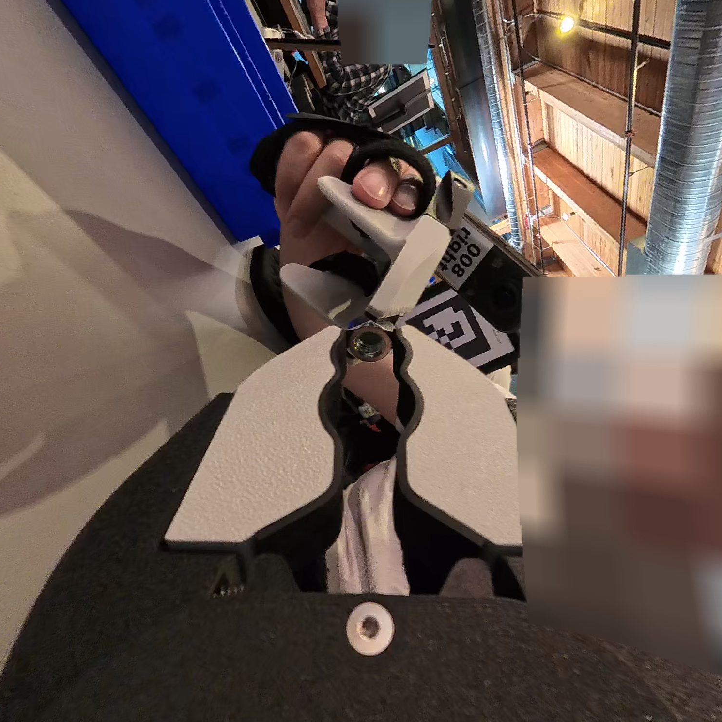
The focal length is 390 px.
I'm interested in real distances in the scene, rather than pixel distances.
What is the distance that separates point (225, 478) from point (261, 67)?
0.583 metres

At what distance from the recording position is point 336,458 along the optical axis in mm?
79

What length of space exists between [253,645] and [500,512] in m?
0.043

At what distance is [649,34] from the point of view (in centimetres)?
307.8

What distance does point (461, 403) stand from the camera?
93 mm

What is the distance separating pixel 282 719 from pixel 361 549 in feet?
1.387

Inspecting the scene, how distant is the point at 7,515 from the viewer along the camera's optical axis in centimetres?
15.4

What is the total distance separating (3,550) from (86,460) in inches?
1.83

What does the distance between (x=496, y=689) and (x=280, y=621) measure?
0.088 ft

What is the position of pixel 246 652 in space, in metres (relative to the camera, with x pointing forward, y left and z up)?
(0.048, 0.014, -0.035)

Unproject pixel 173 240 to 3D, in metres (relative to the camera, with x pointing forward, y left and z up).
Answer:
(0.326, 0.154, 0.099)

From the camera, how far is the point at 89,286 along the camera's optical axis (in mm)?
228

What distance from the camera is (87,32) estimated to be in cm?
31.3

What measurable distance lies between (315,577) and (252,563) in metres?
0.313

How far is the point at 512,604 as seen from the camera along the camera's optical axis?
0.052m

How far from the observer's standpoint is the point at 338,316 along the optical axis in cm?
18.1

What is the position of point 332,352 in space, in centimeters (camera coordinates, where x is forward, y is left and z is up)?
(11.2, 0.8, 0.3)

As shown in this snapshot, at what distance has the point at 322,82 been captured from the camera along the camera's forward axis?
1623mm
